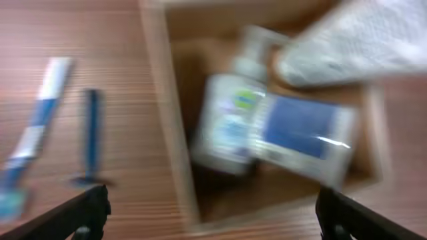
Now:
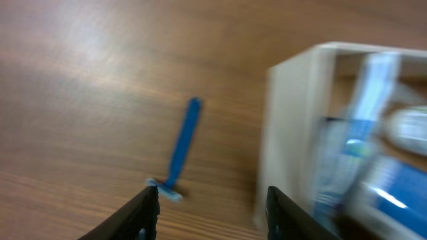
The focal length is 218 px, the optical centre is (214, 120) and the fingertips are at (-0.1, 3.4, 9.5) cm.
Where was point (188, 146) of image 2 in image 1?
[96, 136]
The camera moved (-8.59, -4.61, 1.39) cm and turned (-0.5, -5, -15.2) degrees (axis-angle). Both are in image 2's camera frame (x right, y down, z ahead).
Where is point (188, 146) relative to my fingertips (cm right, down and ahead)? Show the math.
Match in image 1: (96, 136)
Lens distortion: small
Without the rotation = (96, 136) rotated by (0.5, 5, 15.2) degrees = (120, 106)
Parallax in x = 120 - 188 = -68 px
Pixels from centre = 120 - 214 = -94 px
Depth = (focal length * move right - pixels from centre * move ahead) / parallax = (218 * (-8.59) - (-94) * 1.39) / (-68) = (-1872.62 - (-130.66)) / (-68) = -1741.96 / (-68) = 25.6 cm
Right of the camera = (x - centre x) * depth / focal length = (188 - 214) * 25.6 / 218 = -3.1 cm
Down from the camera = (y - centre y) * depth / focal length = (146 - 120) * 25.6 / 218 = 3.1 cm
From the fingertips = (right, down, depth) - fingertips = (-3.1, 3.1, 25.6) - (-0.1, 3.4, 9.5) = (-3.0, -0.3, 16.1) cm
Between the fingers? no
